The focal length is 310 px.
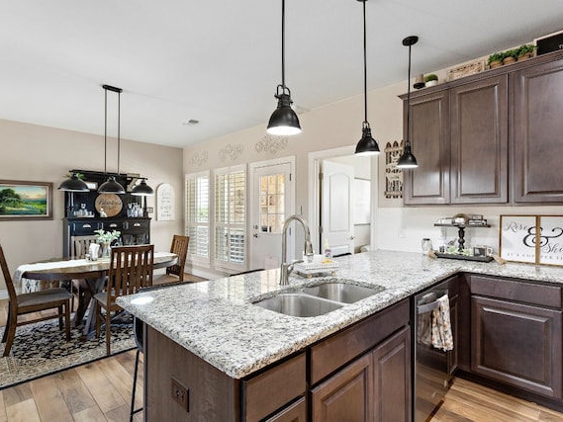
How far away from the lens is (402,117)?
10.8ft

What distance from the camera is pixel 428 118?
2826 mm

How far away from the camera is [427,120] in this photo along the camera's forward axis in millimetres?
2833

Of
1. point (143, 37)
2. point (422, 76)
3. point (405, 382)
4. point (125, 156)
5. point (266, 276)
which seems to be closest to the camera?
point (405, 382)

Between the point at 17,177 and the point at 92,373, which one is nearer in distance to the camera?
the point at 92,373

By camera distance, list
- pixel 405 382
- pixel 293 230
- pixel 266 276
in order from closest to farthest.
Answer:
pixel 405 382, pixel 266 276, pixel 293 230

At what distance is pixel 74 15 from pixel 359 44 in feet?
7.10

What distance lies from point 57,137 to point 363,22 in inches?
199

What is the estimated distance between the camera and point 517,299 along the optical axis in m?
2.14

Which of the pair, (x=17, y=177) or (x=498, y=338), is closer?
(x=498, y=338)

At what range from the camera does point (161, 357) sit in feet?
4.02

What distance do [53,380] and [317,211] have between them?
10.5 ft

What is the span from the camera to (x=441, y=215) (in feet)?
10.0

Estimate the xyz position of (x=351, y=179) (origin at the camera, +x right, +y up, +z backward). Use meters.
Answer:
(1.08, 0.49, -4.77)

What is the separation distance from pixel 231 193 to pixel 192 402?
458 centimetres

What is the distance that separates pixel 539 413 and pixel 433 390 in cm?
78

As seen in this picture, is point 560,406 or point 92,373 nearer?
point 560,406

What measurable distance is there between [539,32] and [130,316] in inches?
193

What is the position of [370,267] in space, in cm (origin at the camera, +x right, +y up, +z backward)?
(68, -43, -237)

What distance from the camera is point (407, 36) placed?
8.16 ft

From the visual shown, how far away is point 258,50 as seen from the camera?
2.68 meters

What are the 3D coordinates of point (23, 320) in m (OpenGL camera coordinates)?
(-3.12, -1.32, -3.63)

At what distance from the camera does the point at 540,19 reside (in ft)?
7.53
